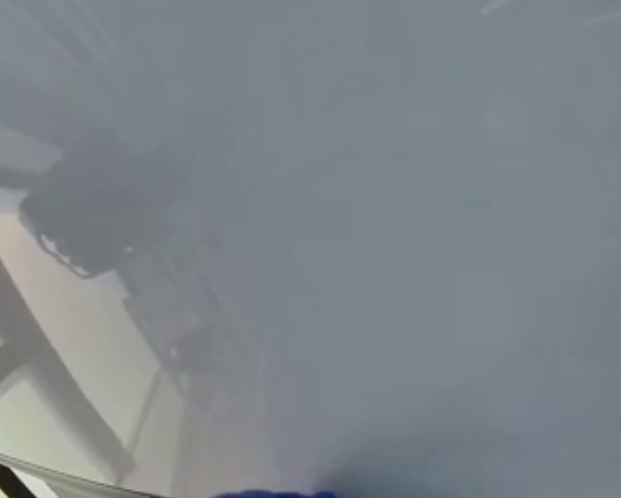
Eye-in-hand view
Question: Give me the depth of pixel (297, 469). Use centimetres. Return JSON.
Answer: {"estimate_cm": 8.8}

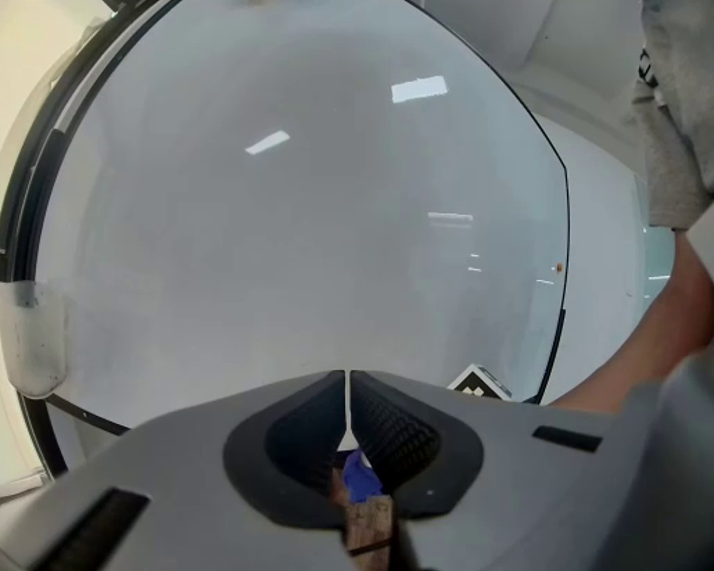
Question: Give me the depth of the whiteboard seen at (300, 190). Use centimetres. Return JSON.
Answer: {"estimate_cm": 19.8}

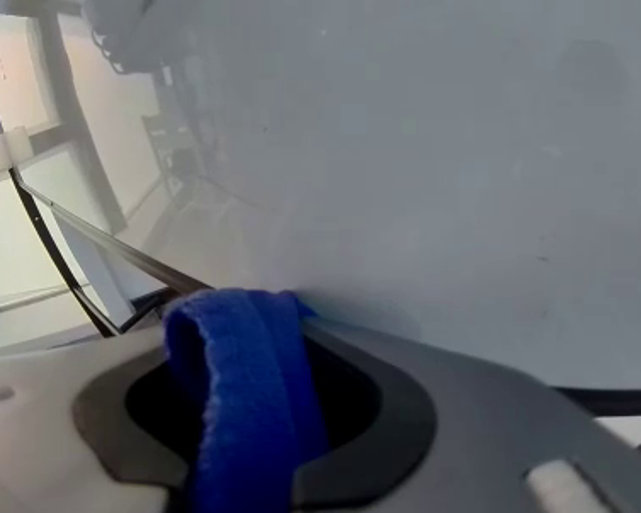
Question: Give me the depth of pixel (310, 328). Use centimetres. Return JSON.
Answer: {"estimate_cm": 10.0}

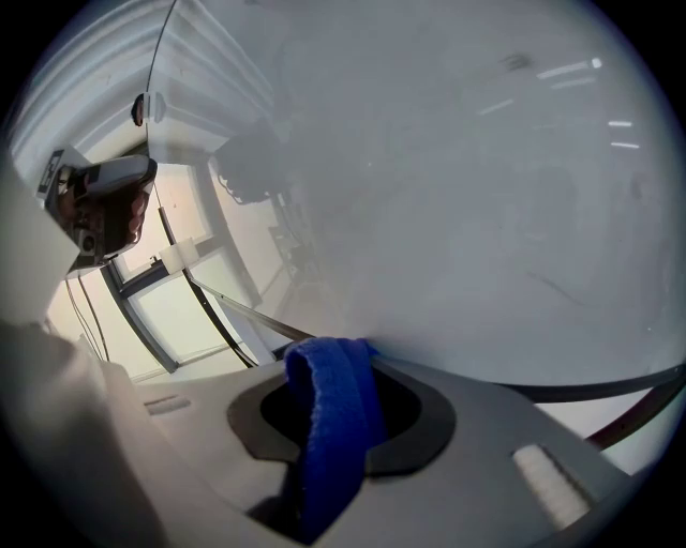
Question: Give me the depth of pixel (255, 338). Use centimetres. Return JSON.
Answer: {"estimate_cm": 101.4}

